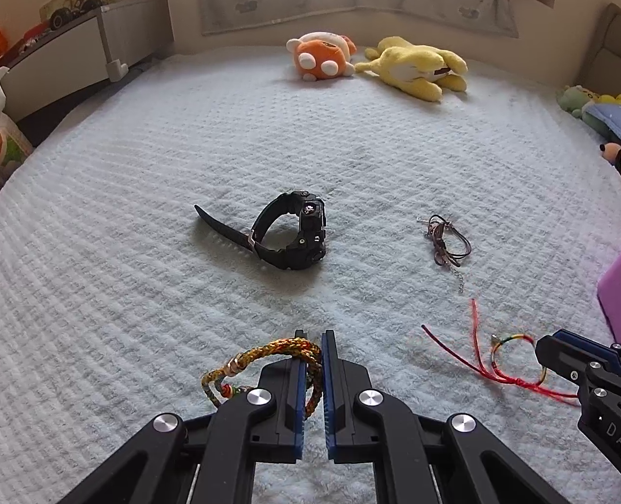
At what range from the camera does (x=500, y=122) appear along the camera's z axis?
48.8cm

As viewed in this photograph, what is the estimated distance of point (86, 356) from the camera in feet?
0.625

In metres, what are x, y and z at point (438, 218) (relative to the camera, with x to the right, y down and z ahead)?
(0.136, -0.037, 0.300)

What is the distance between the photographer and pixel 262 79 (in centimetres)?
56.1

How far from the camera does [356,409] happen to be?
73 millimetres

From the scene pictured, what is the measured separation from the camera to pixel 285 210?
0.899 ft

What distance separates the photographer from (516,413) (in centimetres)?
16.3

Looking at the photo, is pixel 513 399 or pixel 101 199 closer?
pixel 513 399

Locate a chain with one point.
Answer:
(448, 244)

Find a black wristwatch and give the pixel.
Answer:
(287, 237)

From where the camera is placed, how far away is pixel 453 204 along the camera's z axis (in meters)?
0.307

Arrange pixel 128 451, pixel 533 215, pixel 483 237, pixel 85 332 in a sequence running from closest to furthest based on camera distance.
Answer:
pixel 128 451 → pixel 85 332 → pixel 483 237 → pixel 533 215

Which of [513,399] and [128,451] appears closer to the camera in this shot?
[128,451]

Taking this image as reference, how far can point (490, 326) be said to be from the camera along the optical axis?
0.697 feet

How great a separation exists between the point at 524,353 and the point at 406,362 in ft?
0.363

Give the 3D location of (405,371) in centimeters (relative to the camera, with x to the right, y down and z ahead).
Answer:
(6.7, 8.4, 19.1)

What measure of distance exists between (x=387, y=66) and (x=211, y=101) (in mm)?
353

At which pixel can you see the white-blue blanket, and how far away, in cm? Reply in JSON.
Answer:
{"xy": [118, 278], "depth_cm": 24.3}

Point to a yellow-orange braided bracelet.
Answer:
(260, 361)

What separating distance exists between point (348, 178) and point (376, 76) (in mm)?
412

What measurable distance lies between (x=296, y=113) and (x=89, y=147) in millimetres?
381
